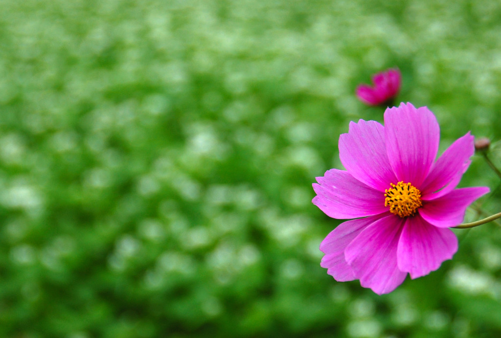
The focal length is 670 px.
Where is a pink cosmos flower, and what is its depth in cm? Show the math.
Location: (394, 199)
Edge pixels: (362, 284), (426, 107)
Size in pixels = sqrt((426 - 362)**2 + (284 - 107)**2) = 188 px
Actual size ~ 7.5 cm
Distance from the camera = focal length * actual size / size in pixels = 670 * 7.5 / 188 = 26.7 cm
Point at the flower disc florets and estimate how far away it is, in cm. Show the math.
Location: (402, 199)
Edge pixels: (384, 193), (421, 205)
Size in pixels = sqrt((421 - 384)**2 + (205 - 193)**2) = 39 px
Actual size ~ 1.6 cm
Distance from the camera = focal length * actual size / size in pixels = 670 * 1.6 / 39 = 27.5 cm
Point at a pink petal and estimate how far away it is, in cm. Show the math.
Location: (411, 141)
Edge pixels: (408, 103), (414, 185)
Size in pixels = sqrt((414 - 408)**2 + (185 - 103)**2) = 82 px
Actual size ~ 3.3 cm
Distance from the camera = focal length * actual size / size in pixels = 670 * 3.3 / 82 = 27.0 cm
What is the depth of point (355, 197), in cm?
27.7
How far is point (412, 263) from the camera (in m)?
0.24
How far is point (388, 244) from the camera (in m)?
0.26
